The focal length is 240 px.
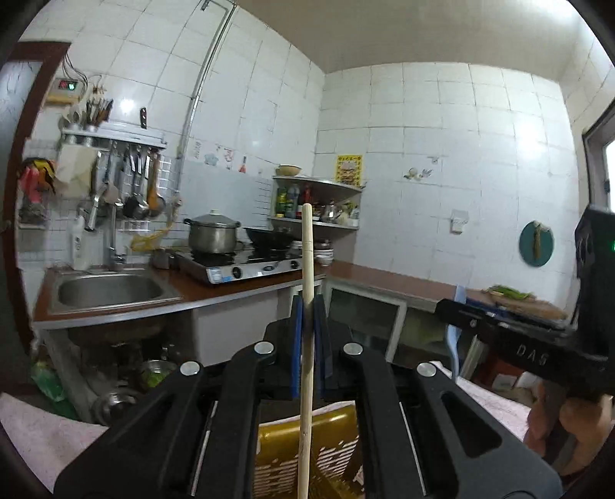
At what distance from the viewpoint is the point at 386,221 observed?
1.84 m

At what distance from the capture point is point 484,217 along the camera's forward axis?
1387 mm

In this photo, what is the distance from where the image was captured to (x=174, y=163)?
1.11m

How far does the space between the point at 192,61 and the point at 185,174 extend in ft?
2.43

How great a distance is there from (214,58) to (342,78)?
4.631 feet

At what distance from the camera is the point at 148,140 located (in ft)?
2.90

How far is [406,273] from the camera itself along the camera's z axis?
68.93 inches

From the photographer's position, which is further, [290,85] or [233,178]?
[290,85]

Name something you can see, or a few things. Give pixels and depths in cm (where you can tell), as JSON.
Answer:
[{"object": "yellow slotted holder", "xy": [329, 433], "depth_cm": 17.3}, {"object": "wooden stick", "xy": [307, 269]}]

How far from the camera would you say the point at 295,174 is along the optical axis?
70.31 inches

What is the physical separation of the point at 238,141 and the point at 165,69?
0.73 metres

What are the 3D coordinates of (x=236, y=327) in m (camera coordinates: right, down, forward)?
(-0.331, 0.389, 1.033)

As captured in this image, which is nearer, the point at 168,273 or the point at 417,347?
the point at 168,273

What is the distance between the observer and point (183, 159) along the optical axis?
1.13 metres

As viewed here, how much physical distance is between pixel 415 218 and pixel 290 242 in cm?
99.8

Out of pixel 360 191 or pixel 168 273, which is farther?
pixel 360 191

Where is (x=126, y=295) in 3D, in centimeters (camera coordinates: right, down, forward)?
(-64.6, 18.1, 65.5)

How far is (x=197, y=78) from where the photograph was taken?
1.07 meters
